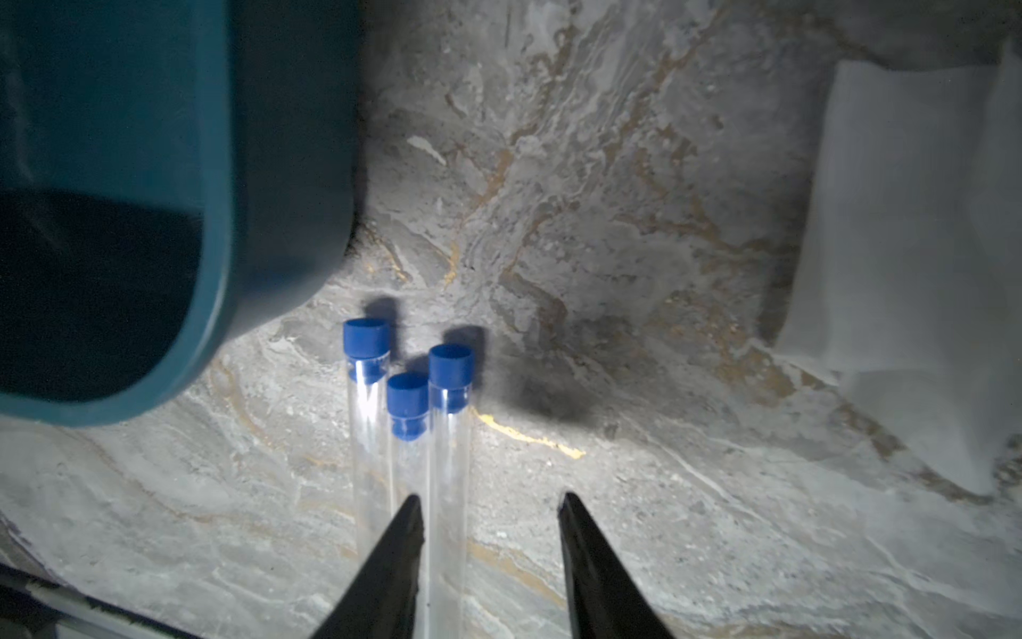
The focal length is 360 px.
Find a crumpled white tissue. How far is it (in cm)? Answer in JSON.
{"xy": [911, 248], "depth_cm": 10.3}
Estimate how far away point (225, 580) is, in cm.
17.4
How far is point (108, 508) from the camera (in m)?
0.176
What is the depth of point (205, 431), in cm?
15.7
